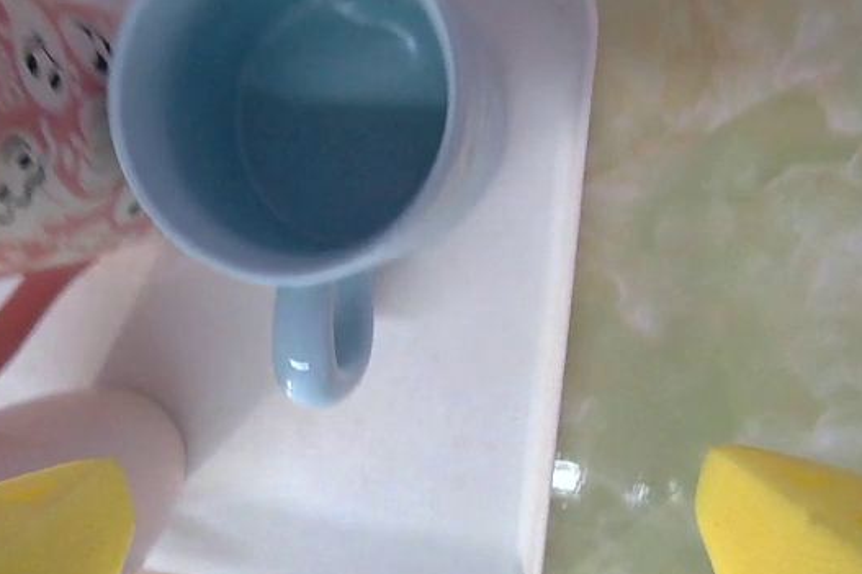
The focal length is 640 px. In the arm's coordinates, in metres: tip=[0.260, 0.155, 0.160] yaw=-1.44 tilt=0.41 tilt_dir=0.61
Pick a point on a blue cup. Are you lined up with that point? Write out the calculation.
Blue cup: at (300, 85)
Going straight down, the gripper lands at: (489, 305)
Offset right in the picture ≈ -0.066 m
Offset up in the picture ≈ 0.081 m
Picture right, in the arm's axes = (cos(yaw), sin(yaw)) = (cos(-1.44), sin(-1.44)) = (0.130, -0.991)
Picture up, in the arm's axes = (-sin(yaw), cos(yaw)) = (0.991, 0.130)
Move = offset right × picture right + offset up × picture up = -0.066 × (0.130, -0.991) + 0.081 × (0.991, 0.130) = (0.072, 0.076) m
New position = tip + move = (0.260, 0.155) + (0.072, 0.076) = (0.332, 0.231) m
Distance to move = √(0.072² + 0.076²) = 0.105 m
Lined up (within 0.02 m)? 0.105 ≥ 0.02, so no
